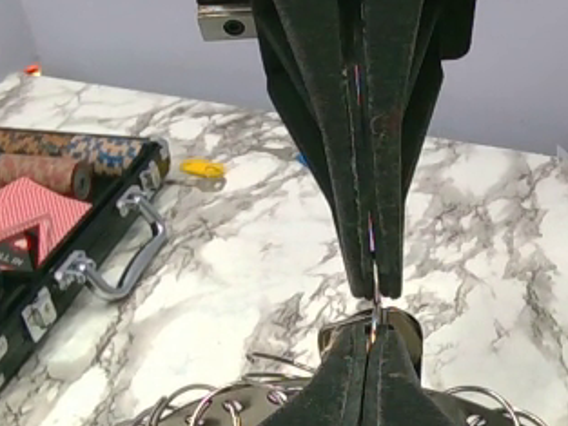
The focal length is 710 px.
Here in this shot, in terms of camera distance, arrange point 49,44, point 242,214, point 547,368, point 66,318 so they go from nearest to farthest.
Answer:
point 547,368, point 66,318, point 242,214, point 49,44

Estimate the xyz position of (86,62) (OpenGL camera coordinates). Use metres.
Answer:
(-0.242, 0.187, -0.951)

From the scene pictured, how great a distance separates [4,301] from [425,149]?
0.41 metres

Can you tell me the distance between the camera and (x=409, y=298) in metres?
0.51

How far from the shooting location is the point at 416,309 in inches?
19.64

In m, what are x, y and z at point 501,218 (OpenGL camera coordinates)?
(0.188, -0.004, -0.598)

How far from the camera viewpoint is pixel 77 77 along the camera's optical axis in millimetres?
971

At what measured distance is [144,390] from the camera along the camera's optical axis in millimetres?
449

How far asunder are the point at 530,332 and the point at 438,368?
0.08m

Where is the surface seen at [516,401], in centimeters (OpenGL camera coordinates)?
(14.2, -11.6, -41.5)

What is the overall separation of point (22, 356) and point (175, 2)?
1.671 ft

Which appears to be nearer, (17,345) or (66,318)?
(17,345)

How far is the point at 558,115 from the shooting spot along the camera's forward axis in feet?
2.37

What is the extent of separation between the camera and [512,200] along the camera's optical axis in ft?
2.04

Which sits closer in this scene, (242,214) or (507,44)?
(242,214)

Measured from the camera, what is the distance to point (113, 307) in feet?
1.71

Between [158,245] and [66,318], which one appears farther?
[158,245]

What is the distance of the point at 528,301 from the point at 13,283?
0.36m

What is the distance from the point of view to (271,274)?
0.55m

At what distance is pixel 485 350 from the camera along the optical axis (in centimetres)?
45.6

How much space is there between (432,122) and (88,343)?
0.46 metres

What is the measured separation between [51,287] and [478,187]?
370mm

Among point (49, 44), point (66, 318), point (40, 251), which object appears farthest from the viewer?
point (49, 44)
